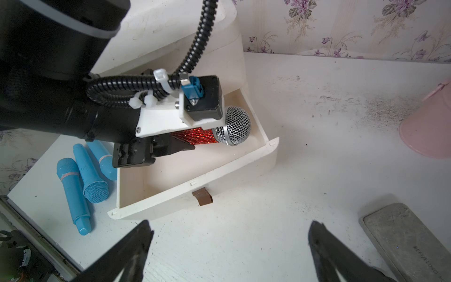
Sideways, where's the open drawer at (x=171, y=197) compared to the fingertips? Answer in a sentence.
Answer: Taken left-right from the claw, the open drawer at (x=171, y=197) is located 8.3 cm to the left.
Give the depth of the microphone at (x=219, y=133) relative to the camera. Tell me briefly.
Answer: The microphone at (x=219, y=133) sits 25.2 cm from the camera.
Tell me if the grey flat case at (x=402, y=236) is further right than the fingers. Answer yes or no.
Answer: Yes
Relative to the hand, does the microphone at (x=219, y=133) fall on the left or right? Answer in a sentence.
Answer: The lateral correction needed for the microphone at (x=219, y=133) is to the left.
The open drawer at (x=171, y=197): still ahead of the fingertips after they advance 8 cm in the direction they face? Answer yes or no.
Answer: Yes
How far forward along the gripper's axis does the grey flat case at (x=402, y=236) sit relative to the gripper's fingertips? Answer in a sentence.
Answer: Looking down the gripper's axis, the fingertips are behind the grey flat case at (x=402, y=236) by 9.0 cm.
